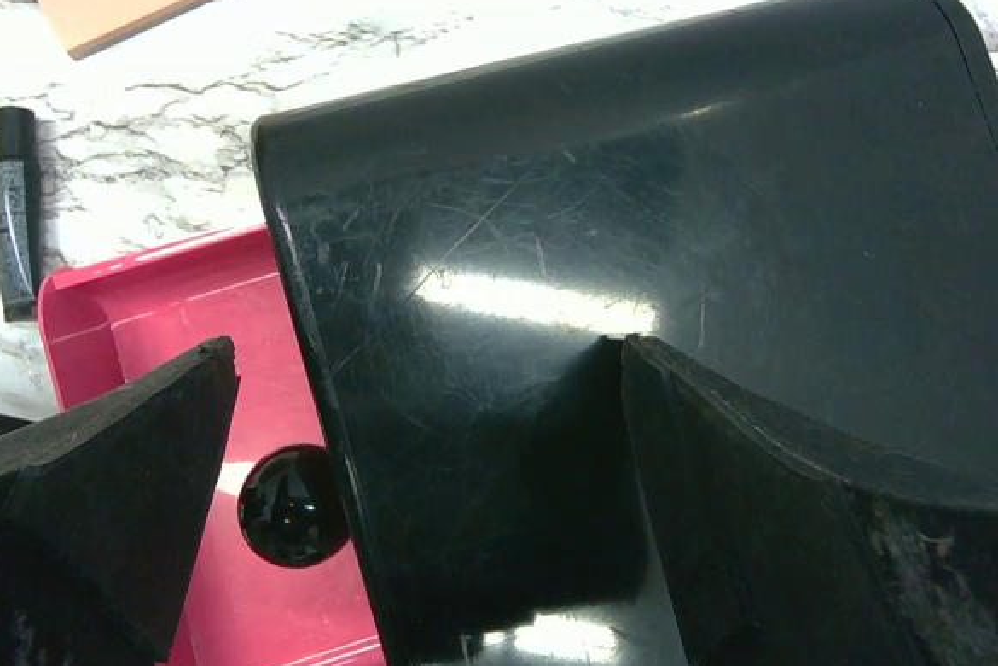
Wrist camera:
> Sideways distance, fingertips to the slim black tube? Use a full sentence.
Seen from the wrist camera, the slim black tube is offset from the fingertips by 7.5 in to the left.
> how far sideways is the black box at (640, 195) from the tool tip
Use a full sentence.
Compared with the fingertips, the black box sits off to the side by 1.8 in to the right.
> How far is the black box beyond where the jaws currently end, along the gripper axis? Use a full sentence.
The fingertips would draw level with the black box after a forward move of 1.1 in.
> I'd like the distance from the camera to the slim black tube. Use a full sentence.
The estimated depth of the slim black tube from the camera is 11.7 in.
